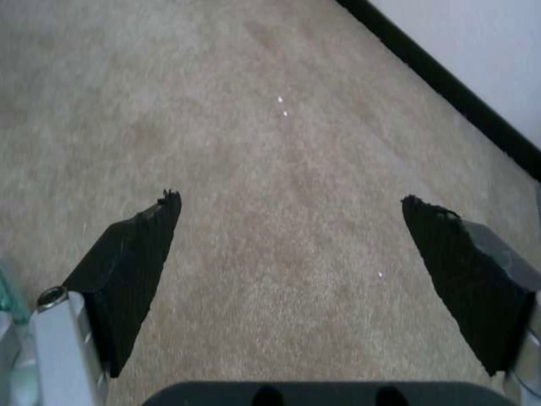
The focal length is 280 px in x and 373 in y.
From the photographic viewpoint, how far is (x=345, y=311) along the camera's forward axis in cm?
33.8

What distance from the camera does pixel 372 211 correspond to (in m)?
0.441

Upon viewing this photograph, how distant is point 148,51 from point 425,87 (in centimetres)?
70.5

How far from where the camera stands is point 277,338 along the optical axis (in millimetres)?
293

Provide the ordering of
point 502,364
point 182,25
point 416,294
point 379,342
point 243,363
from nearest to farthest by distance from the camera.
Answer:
point 502,364, point 243,363, point 379,342, point 416,294, point 182,25

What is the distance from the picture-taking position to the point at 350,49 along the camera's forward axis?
2.286 feet

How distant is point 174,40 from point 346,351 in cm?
44.8

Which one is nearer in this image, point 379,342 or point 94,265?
point 94,265

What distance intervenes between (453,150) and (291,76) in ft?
1.351

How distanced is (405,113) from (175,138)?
1.726 ft

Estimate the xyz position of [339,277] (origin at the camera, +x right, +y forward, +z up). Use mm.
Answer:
(90, 359, -71)

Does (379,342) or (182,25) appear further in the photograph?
(182,25)

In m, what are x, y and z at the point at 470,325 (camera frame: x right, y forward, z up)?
(0.062, 0.085, -0.028)

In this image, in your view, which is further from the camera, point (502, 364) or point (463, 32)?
point (463, 32)

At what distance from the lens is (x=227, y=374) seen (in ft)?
0.855

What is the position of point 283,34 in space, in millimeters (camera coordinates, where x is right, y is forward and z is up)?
(29, 613, 287)

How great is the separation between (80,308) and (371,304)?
34.9 cm

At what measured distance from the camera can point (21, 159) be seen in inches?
11.29

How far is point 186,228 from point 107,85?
19.7 centimetres

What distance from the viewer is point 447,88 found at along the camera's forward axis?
0.748 meters

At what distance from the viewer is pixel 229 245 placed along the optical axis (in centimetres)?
32.5

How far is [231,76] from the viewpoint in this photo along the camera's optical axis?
476mm

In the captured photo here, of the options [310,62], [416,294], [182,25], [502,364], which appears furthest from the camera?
[310,62]
